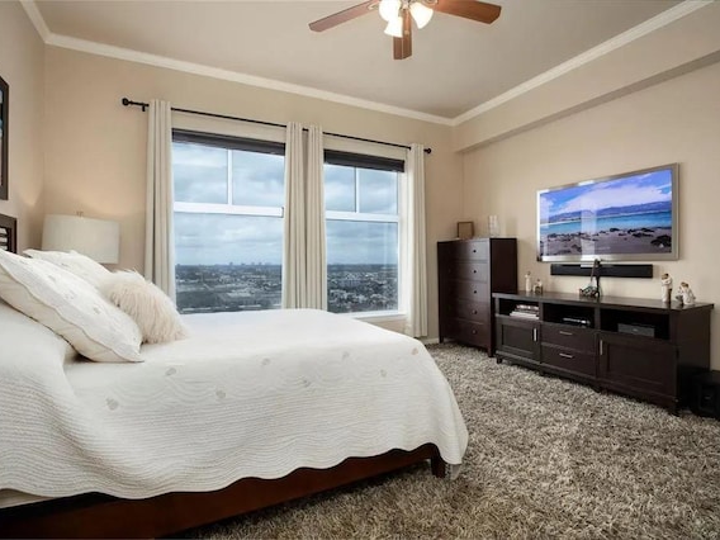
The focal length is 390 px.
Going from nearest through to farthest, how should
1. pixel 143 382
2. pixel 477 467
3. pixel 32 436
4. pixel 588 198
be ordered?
pixel 32 436 → pixel 143 382 → pixel 477 467 → pixel 588 198

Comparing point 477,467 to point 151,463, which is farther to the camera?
point 477,467

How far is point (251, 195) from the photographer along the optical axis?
388 cm

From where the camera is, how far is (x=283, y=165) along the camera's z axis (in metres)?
3.99

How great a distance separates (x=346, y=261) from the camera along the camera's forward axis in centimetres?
442

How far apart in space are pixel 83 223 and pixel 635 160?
14.2 feet

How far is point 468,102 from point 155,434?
4407 mm

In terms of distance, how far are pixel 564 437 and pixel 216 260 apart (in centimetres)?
319

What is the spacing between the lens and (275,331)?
204 cm

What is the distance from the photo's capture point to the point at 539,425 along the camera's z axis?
7.80 feet

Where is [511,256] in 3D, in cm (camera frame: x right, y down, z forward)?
(167, -15, 426)

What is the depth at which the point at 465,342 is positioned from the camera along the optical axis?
14.8ft

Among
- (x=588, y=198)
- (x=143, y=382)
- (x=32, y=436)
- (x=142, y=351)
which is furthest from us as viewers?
(x=588, y=198)

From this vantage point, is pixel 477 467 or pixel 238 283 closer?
pixel 477 467

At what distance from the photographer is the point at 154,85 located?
3.41 metres

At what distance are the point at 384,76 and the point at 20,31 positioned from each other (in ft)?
9.19

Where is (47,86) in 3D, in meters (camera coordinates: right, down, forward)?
(-2.49, -1.46, 3.06)

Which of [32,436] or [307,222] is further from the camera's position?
[307,222]

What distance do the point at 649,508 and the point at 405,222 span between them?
11.3 feet

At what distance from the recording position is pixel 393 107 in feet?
14.7

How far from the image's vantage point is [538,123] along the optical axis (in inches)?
157

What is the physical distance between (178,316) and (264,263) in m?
2.06

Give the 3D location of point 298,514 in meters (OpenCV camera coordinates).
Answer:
(-0.25, 0.97, 1.54)
